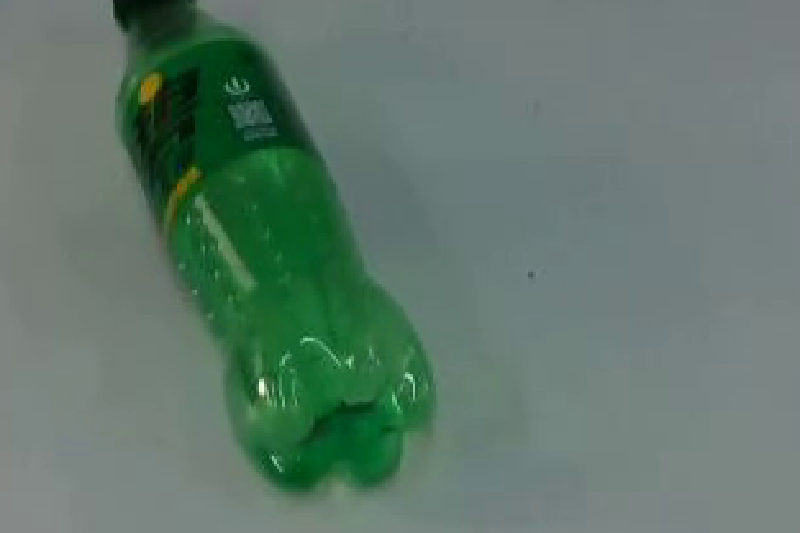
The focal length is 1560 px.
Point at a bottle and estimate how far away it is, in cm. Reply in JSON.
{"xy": [326, 360], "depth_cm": 44.9}
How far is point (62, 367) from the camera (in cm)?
51.0
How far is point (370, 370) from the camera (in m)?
0.451
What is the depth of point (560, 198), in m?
0.547
